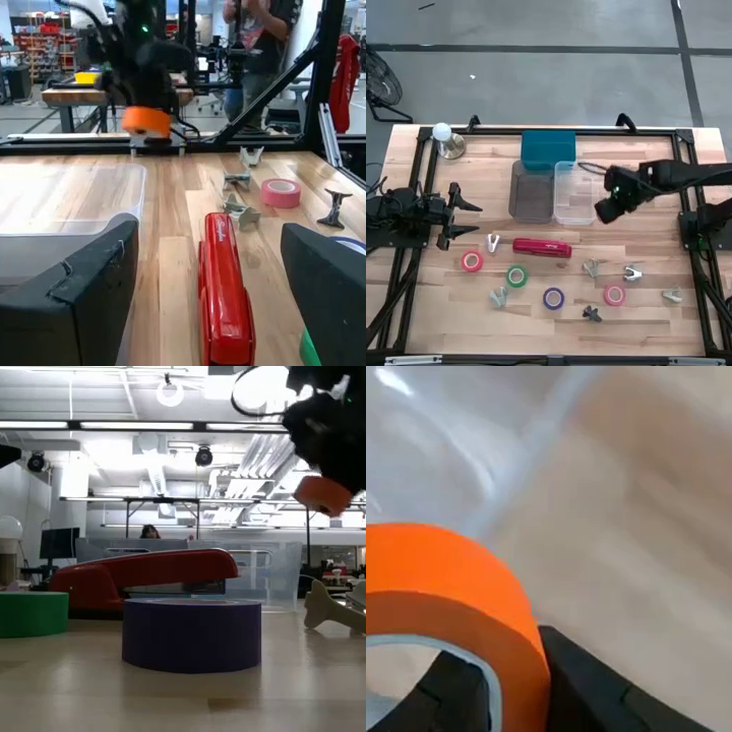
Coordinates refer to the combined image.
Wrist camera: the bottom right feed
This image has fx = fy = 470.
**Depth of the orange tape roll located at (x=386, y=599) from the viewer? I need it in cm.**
7.3

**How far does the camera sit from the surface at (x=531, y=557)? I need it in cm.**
22.8

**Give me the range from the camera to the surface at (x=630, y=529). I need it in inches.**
8.7

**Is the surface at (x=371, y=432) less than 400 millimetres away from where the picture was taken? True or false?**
True.

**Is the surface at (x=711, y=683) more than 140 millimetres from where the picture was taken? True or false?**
True.

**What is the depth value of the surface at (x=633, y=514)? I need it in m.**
0.220

